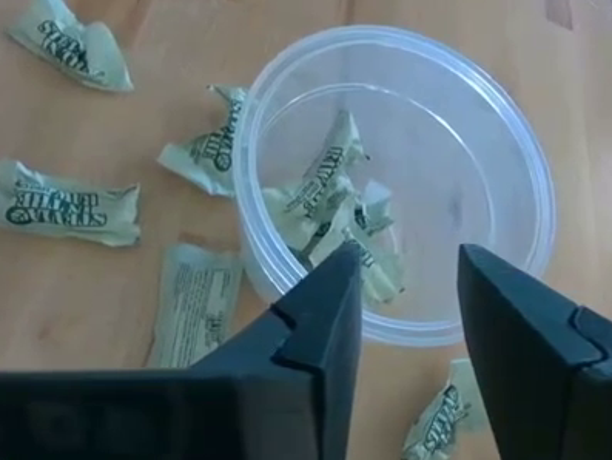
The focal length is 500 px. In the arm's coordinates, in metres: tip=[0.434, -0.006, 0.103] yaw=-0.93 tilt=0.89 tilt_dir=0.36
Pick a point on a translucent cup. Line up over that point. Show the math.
Translucent cup: pixel (449, 142)
Spot straight below the gripper: (377, 305)
Offset right in the image ≈ 0.040 m
Offset up in the image ≈ 0.075 m
Image right, in the arm's axes = (cos(yaw), sin(yaw)) = (cos(-0.93), sin(-0.93)) = (0.598, -0.802)
Image up, in the arm's axes = (-sin(yaw), cos(yaw)) = (0.802, 0.598)
Move = offset right × image right + offset up × image up = 0.040 × (0.598, -0.802) + 0.075 × (0.802, 0.598) = (0.084, 0.013) m
Goal = tip + move = (0.434, -0.006) + (0.084, 0.013) = (0.518, 0.007) m
Distance to move = √(0.084² + 0.013²) = 0.085 m
Lined up before moving (within 0.02 m)? 0.085 ≥ 0.02, so no
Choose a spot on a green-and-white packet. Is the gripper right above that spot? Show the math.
Green-and-white packet: pixel (199, 273)
Spot straight below the gripper: (377, 305)
Offset right in the image ≈ -0.047 m
Offset up in the image ≈ 0.027 m
Image right, in the arm's axes = (cos(yaw), sin(yaw)) = (cos(-0.93), sin(-0.93)) = (0.598, -0.802)
Image up, in the arm's axes = (-sin(yaw), cos(yaw)) = (0.802, 0.598)
Move = offset right × image right + offset up × image up = -0.047 × (0.598, -0.802) + 0.027 × (0.802, 0.598) = (-0.006, 0.054) m
Goal = tip + move = (0.434, -0.006) + (-0.006, 0.054) = (0.428, 0.048) m
Distance to move = √((-0.006)² + 0.054²) = 0.054 m
Lined up (within 0.02 m)? 0.054 ≥ 0.02, so no
